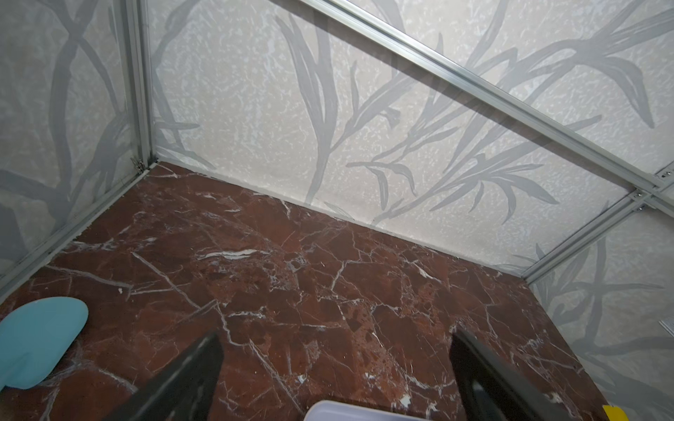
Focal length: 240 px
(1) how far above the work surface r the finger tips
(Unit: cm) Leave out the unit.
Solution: 29.0
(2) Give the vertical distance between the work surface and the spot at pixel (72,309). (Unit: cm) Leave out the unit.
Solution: 1.8
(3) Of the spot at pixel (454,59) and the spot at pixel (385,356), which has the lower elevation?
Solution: spot at pixel (385,356)
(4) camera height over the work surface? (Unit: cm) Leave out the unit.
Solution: 38.2
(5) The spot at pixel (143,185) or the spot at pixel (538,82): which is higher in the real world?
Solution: spot at pixel (538,82)
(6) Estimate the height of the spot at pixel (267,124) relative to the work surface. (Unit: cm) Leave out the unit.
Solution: 14.4
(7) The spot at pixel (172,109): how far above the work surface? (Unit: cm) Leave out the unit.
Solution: 10.3
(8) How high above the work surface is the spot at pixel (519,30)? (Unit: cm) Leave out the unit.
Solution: 47.9
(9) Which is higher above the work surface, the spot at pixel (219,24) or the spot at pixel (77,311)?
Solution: spot at pixel (219,24)
